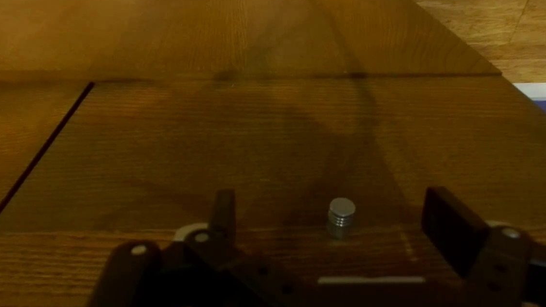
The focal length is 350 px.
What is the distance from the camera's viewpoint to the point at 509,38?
115.5 cm

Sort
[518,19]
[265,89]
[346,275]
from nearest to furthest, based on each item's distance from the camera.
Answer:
[346,275], [265,89], [518,19]

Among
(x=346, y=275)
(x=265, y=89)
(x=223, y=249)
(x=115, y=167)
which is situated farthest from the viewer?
(x=265, y=89)

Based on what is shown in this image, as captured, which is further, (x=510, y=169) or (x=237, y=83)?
(x=237, y=83)

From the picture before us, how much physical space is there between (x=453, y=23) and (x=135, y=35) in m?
1.047

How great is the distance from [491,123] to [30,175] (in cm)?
30.4

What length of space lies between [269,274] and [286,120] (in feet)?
0.577

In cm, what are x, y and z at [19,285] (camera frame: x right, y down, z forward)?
(-11.0, 5.7, 14.9)

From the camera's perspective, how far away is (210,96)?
28.1cm

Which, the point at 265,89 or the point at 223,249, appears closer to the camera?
the point at 223,249

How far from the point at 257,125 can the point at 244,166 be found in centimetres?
4.5

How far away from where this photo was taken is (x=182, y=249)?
114 mm

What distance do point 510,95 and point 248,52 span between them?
22.6 cm

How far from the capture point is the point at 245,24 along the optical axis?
407mm

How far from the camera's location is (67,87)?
28.5 centimetres

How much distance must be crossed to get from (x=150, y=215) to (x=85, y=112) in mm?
123

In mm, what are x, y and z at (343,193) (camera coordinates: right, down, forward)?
(40, 22, 200)

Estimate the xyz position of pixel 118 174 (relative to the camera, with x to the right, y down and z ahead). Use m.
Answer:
(-0.092, 0.012, 0.207)

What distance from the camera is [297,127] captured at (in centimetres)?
25.0

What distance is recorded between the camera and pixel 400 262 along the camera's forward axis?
165 millimetres

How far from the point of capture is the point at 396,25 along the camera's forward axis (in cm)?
41.5

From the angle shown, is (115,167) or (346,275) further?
(115,167)

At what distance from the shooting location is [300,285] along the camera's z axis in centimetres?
8.7
